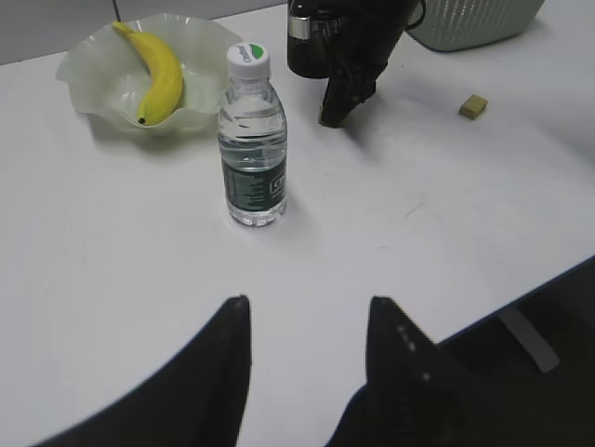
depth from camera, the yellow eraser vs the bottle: farther
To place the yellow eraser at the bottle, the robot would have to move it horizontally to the left in the image.
